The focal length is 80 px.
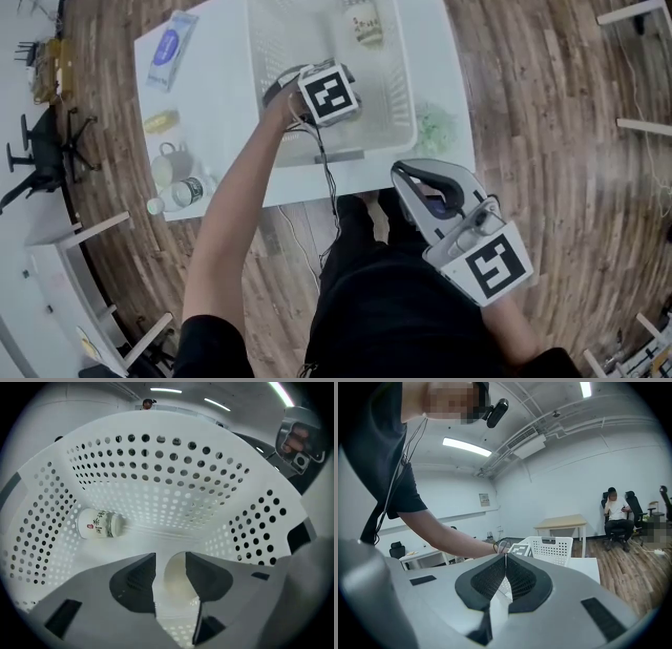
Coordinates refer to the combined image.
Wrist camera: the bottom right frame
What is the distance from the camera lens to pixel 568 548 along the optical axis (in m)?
0.303

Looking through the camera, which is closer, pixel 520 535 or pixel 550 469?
pixel 550 469

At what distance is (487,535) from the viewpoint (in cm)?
314.2

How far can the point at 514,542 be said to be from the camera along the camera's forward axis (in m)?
2.960

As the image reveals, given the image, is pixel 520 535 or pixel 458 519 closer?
pixel 458 519

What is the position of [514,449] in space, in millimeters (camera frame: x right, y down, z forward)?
(248, -1869, 1859)

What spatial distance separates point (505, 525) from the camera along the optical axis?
3583mm

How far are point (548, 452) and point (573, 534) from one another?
2.591m

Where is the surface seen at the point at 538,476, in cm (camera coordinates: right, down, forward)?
(105.4, -124.1, 229.1)

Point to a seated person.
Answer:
(614,515)

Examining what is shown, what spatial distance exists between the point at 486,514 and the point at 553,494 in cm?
258.1

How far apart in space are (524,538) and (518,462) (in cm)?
296.0

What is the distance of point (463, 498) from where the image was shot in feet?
8.701

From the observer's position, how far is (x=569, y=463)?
1.576m

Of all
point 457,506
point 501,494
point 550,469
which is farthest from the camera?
point 501,494

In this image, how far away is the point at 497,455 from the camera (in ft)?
7.564

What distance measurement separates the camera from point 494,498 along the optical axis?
364.4 cm

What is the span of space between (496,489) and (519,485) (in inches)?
49.95
